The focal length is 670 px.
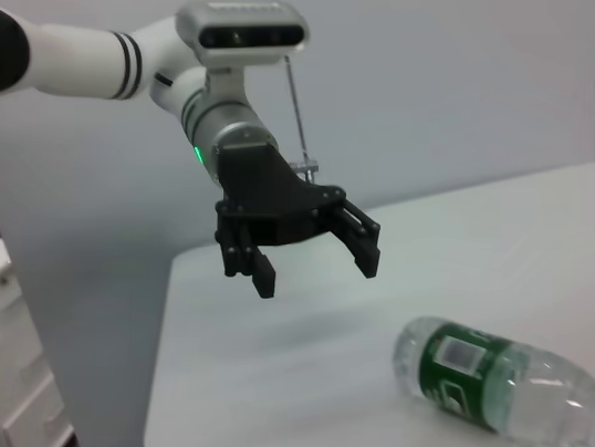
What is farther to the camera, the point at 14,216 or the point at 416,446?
the point at 14,216

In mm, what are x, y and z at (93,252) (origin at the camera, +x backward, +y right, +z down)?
(-878, -266, 38)

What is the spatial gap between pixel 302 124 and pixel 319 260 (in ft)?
0.631

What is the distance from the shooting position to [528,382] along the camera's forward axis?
17.05 inches

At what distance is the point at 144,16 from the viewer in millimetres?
785

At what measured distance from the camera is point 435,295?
65.7 cm

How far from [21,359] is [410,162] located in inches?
48.25

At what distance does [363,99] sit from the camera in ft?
2.821

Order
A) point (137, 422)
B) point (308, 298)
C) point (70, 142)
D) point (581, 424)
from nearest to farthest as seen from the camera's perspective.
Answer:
point (581, 424)
point (308, 298)
point (70, 142)
point (137, 422)

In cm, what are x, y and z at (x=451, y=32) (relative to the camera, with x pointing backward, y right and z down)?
(-83.9, 19.3, -23.9)

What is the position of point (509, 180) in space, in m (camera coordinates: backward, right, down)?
(-0.911, 0.287, -0.058)

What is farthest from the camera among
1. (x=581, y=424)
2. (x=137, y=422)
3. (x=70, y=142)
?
(x=137, y=422)

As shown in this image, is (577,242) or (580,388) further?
(577,242)

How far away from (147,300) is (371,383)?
1.482 ft

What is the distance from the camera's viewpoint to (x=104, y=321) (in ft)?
3.003

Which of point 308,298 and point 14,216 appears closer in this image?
point 308,298

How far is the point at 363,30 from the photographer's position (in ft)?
2.716

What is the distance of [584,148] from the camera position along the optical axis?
0.910 m

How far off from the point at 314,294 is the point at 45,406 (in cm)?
130.8

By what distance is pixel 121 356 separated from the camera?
93.8cm

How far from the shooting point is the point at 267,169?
0.516 meters

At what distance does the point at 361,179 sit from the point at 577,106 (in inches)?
11.79

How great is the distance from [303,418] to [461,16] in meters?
0.552
